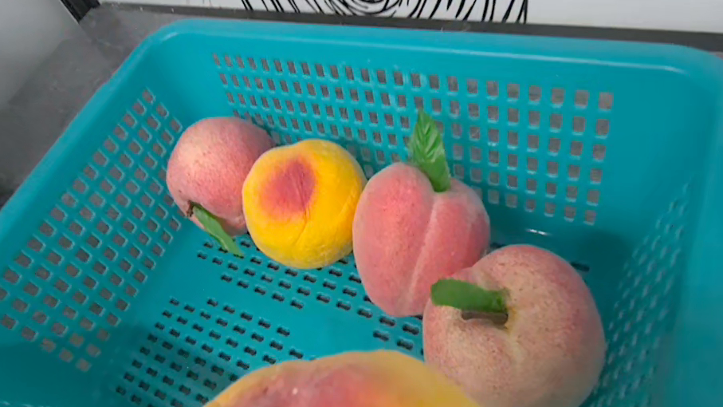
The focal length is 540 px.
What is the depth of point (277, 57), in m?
0.33
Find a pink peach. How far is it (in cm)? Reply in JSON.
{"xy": [419, 229], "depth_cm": 25.8}
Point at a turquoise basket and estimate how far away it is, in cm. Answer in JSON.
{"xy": [96, 322], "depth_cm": 35.2}
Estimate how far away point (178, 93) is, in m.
0.38
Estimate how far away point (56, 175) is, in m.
0.33
